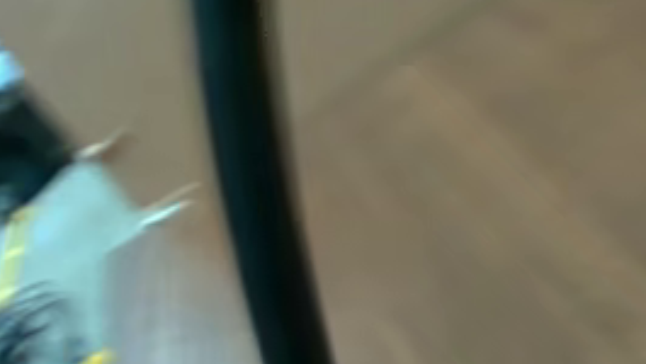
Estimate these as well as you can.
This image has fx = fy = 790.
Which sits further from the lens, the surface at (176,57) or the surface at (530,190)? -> surface at (176,57)
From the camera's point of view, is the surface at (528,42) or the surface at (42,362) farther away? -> surface at (42,362)
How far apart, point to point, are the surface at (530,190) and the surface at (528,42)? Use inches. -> 10
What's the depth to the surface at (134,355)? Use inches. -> 30
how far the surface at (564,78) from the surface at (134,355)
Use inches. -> 19
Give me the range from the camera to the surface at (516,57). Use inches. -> 32
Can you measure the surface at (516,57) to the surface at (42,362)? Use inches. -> 91
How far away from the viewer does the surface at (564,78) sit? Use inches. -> 28
